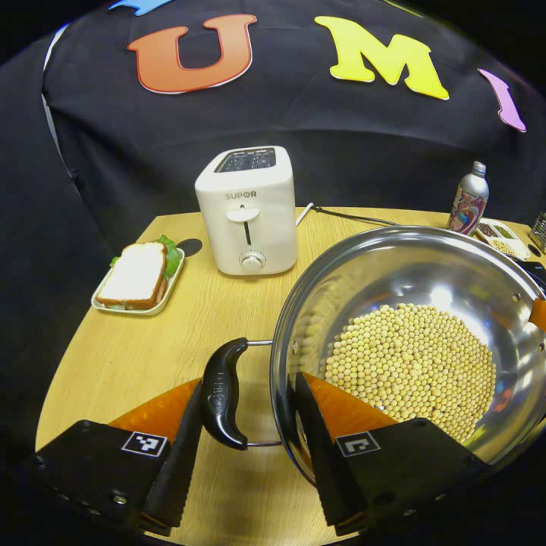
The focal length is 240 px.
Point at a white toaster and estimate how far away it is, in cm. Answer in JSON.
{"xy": [246, 180], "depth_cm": 25.4}
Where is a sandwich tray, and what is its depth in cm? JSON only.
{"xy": [155, 309], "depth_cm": 30.1}
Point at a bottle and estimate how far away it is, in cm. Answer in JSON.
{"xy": [461, 226], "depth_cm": 32.3}
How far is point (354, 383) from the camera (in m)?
0.166
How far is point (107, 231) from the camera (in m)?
0.646
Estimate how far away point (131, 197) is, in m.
0.580
